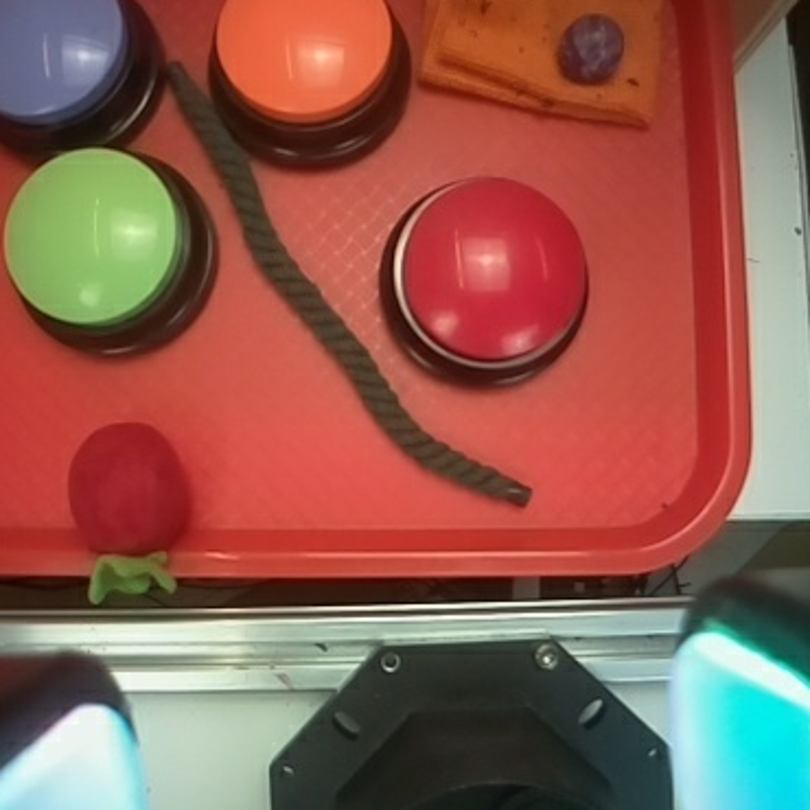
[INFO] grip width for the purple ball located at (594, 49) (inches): 1
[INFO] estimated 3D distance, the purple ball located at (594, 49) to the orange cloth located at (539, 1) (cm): 3
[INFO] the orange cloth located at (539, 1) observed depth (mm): 299
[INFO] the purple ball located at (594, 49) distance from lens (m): 0.29
